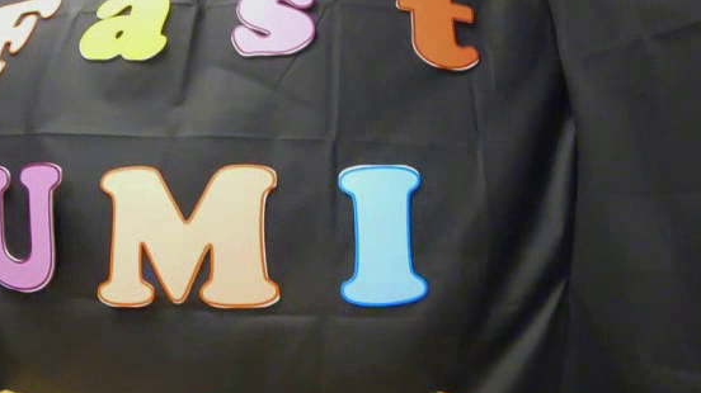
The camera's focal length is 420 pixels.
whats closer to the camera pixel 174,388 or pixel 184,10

Pixel 174,388.

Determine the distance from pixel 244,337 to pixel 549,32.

1221 millimetres.

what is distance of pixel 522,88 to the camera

968 millimetres.

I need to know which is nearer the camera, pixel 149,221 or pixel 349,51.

Pixel 149,221.

